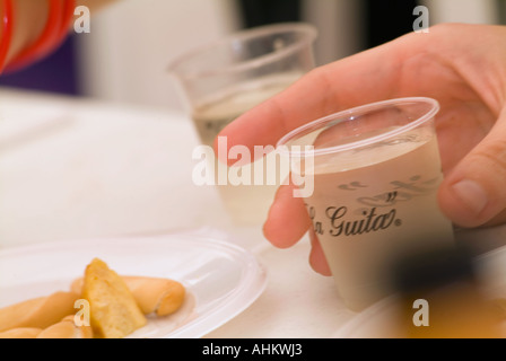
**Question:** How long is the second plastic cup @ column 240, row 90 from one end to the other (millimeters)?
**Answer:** Best guess, 92 millimeters.

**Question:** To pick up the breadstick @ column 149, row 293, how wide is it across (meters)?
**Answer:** I'd estimate 0.014 meters.

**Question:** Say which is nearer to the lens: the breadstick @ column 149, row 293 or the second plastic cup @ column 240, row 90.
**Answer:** The breadstick is nearer.

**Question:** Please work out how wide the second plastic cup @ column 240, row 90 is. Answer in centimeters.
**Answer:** 5.5 centimeters or so.

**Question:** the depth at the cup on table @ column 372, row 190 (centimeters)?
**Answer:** Maybe 37.7 centimeters.

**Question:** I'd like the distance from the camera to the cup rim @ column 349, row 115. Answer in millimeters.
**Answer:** Looks like 400 millimeters.

